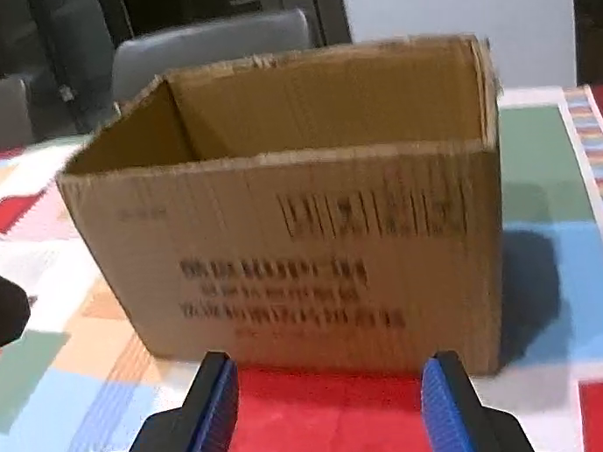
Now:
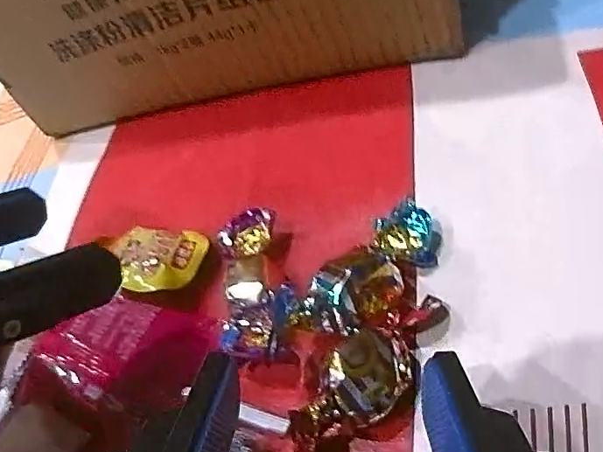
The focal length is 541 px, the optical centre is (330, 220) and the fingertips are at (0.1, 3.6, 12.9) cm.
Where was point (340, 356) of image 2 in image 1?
out of view
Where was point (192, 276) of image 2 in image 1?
out of view
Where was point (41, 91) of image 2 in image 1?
[158, 326]
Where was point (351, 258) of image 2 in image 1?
out of view
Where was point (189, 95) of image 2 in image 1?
[282, 363]
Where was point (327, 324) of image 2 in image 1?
out of view
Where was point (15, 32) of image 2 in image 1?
[149, 283]
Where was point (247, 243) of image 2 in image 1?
out of view
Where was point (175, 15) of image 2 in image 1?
[290, 316]
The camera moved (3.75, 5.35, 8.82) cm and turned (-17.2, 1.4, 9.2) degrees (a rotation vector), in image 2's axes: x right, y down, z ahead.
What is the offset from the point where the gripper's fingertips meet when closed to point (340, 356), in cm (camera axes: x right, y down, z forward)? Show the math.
In image 1: out of view, so can't triangulate
Estimated depth ≈ 13.6 cm
Right of the camera = (x − centre x) × depth ÷ focal length = (340 − 330) × 13.6 ÷ 541 = 0.3 cm
Down from the camera = (y − centre y) × depth ÷ focal length = (356 − 220) × 13.6 ÷ 541 = 3.4 cm
From the fingertips = (right, down, depth) − fingertips = (0.3, 3.4, 13.6) − (0.1, 3.6, 12.9) = (0.2, -0.2, 0.7) cm
Between the fingers? maybe
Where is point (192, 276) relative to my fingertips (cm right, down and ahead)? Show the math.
In image 1: out of view, so can't triangulate
Estimated depth ≈ 18.3 cm
Right of the camera ≈ -4.8 cm
Down from the camera ≈ 2.0 cm
From the fingertips = (right, down, depth) − fingertips = (-4.8, 2.0, 18.3) − (0.1, 3.6, 12.9) = (-4.9, -1.6, 5.4) cm
Between the fingers? no
